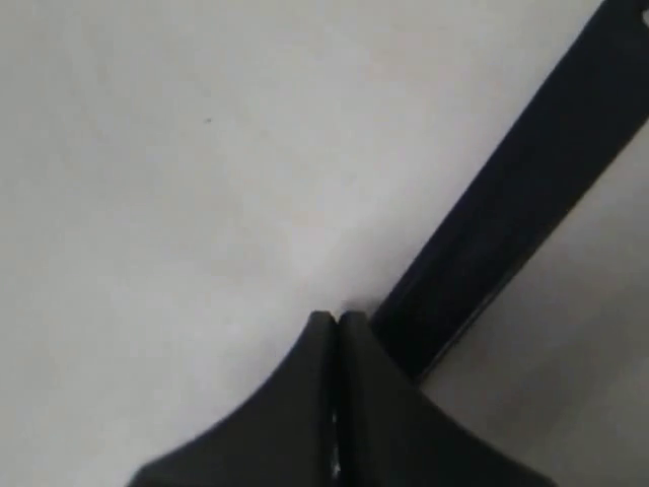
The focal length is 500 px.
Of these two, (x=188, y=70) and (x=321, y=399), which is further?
(x=188, y=70)

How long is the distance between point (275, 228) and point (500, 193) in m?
0.060

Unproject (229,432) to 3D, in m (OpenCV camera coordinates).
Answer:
(-0.012, 0.027, 0.066)

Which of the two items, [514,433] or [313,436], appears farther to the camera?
[514,433]

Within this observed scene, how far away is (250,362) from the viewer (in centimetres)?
13.9

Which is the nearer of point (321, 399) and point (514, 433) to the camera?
point (321, 399)

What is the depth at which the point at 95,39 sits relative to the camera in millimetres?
158

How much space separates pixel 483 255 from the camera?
123 mm

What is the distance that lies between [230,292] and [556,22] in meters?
0.112

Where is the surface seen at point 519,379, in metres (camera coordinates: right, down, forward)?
(0.047, 0.037, 0.121)

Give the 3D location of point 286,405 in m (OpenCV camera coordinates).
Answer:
(-0.006, 0.027, 0.075)

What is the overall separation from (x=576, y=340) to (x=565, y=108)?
0.180 ft

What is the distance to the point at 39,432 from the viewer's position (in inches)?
6.02

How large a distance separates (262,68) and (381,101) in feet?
0.120

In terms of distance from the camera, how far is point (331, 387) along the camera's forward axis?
0.293 ft

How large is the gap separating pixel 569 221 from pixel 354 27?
0.076 meters

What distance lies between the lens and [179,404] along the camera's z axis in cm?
14.3

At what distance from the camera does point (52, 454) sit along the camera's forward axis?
152 millimetres

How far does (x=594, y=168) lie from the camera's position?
11.6cm

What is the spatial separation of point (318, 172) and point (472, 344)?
6.0 cm

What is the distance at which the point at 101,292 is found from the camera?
151 mm
